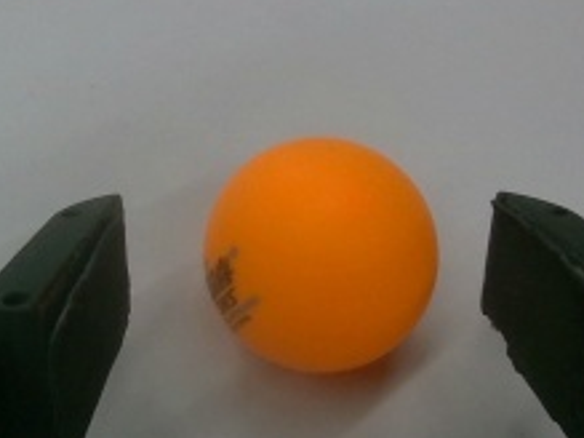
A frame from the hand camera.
Compared with the point at 193,206, is the point at 84,52 closer to the camera? True or false?
false
If I'm looking through this camera, how far away is the point at 473,28? Use a full sentence.
Relative to the camera, the point at 473,28 sits at a depth of 17.8 cm.
I'm trying to tell which is farther from the camera, the point at 228,383 or the point at 217,190. Use a full sentence.
Of the point at 228,383 and the point at 217,190, the camera is farther from the point at 217,190.
How far is the point at 225,337 from me, looking through this camera? Use a full sentence.
The point at 225,337 has a depth from the camera of 11.4 cm.
i need the depth for the point at 473,377
Use a full sentence.
From where the picture was taken, the point at 473,377 is about 11.6 cm away.
How far apart, point to point, are the point at 217,190 and the point at 473,28? Use a full sentence.
The estimated distance from the point at 473,28 to the point at 217,190 is 9.9 cm.
The point at 473,377 to the point at 228,383, how far? Use a full sentence.
Going straight from the point at 473,377 to the point at 228,383 covers 4.7 cm.
